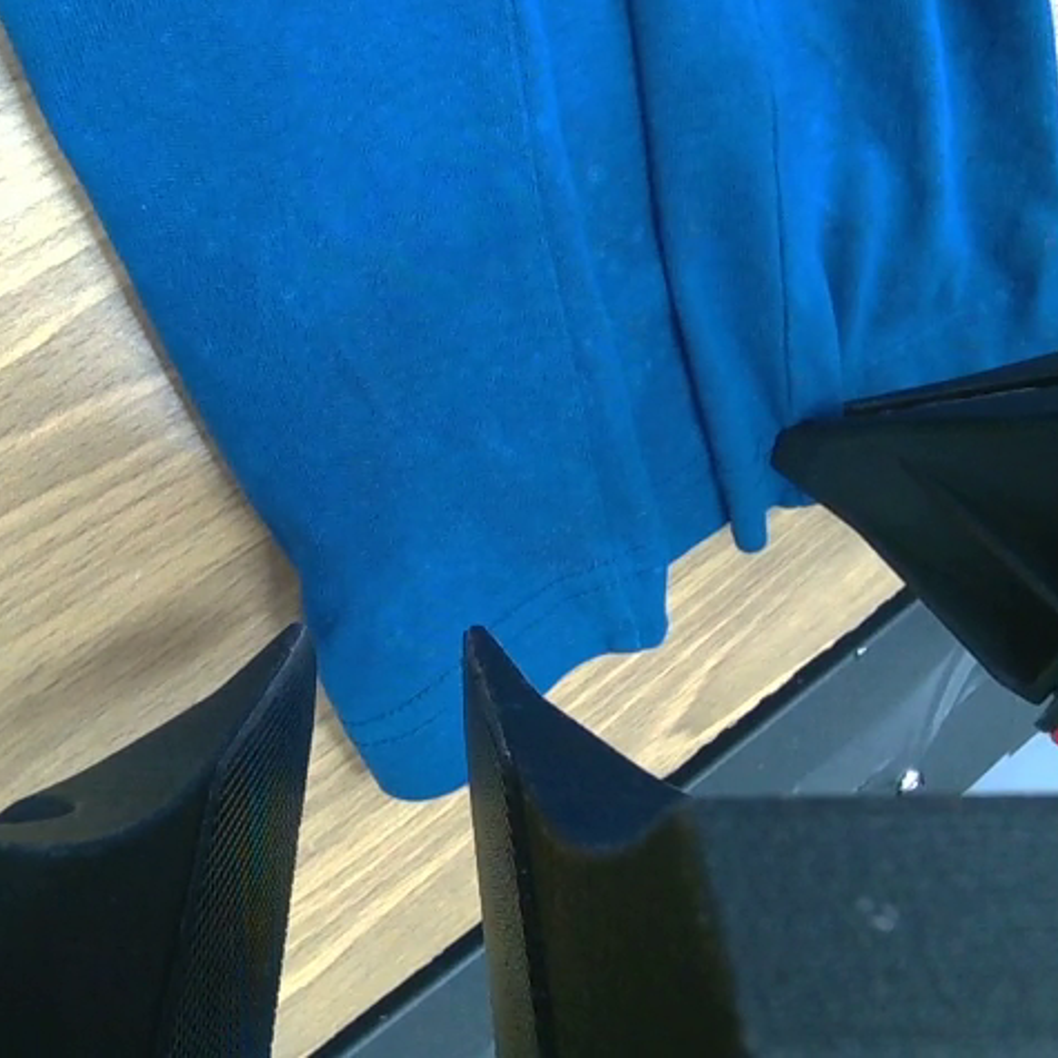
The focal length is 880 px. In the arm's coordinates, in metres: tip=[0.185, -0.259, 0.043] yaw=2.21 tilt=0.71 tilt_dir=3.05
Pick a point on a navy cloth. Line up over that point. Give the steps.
Navy cloth: at (500, 268)
Going straight down, the gripper lands at: (329, 596)
Error right in the picture ≈ 0.039 m
Error up in the picture ≈ 0.059 m
Picture right, in the arm's axes = (cos(yaw), sin(yaw)) = (cos(2.21), sin(2.21)) = (-0.597, 0.803)
Picture up, in the arm's axes = (-sin(yaw), cos(yaw)) = (-0.803, -0.597)
Move = error right × picture right + error up × picture up = 0.039 × (-0.597, 0.803) + 0.059 × (-0.803, -0.597) = (-0.071, -0.004) m
Goal = tip + move = (0.185, -0.259) + (-0.071, -0.004) = (0.114, -0.263) m
Length of the move = √((-0.071)² + (-0.004)²) = 0.071 m
Lined up already (within 0.02 m)? 0.071 ≥ 0.02, so no
